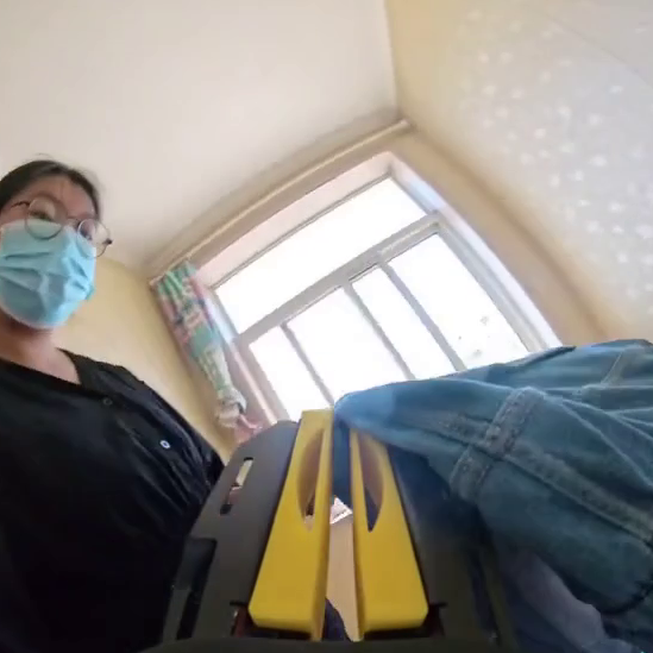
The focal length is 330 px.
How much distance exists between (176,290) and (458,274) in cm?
200.1

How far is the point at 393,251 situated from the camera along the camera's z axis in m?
2.432

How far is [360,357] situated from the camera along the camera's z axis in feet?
7.188

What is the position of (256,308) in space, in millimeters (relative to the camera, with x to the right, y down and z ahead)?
(-530, -147, 2554)

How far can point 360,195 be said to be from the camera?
2.732m

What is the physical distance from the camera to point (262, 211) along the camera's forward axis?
8.312 feet

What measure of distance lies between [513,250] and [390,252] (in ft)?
2.780

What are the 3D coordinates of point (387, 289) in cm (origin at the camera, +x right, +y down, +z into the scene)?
(41.5, -26.3, 232.7)

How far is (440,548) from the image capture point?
0.059m

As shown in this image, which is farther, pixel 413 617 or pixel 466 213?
pixel 466 213

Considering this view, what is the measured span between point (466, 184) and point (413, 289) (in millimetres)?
897

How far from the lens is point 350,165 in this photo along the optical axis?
255.4 centimetres

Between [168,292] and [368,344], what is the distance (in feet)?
4.972

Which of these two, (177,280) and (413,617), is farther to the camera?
(177,280)

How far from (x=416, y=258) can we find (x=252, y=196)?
52.53 inches

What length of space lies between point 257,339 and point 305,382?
0.491 meters

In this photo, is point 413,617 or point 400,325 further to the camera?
point 400,325

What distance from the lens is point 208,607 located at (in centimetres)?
4.7

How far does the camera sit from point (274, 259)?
2.686 metres

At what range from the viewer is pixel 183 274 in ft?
7.882

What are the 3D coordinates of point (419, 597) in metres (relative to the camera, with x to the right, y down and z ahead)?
(0.019, 0.052, 0.049)
